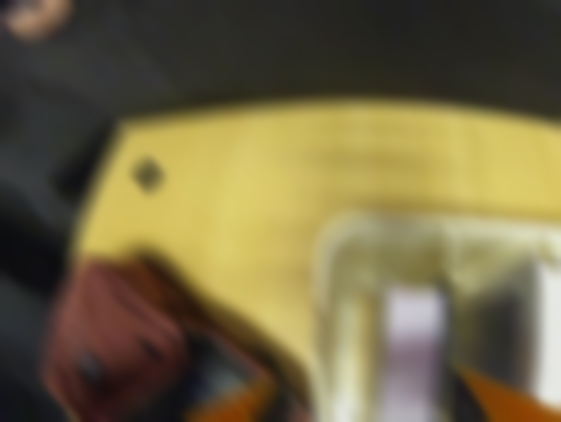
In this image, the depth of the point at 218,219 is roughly 452 mm.
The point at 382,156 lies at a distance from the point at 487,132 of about 180 mm.
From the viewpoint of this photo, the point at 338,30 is 297 mm away.
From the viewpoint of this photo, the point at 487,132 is 397 mm away.
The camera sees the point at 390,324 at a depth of 134 mm.
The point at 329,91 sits 441 mm from the camera.
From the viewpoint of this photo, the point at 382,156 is 422 mm away.
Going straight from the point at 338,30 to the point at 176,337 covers 413 mm.
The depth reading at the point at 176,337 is 297 mm.
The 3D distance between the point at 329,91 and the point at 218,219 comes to 268 mm.
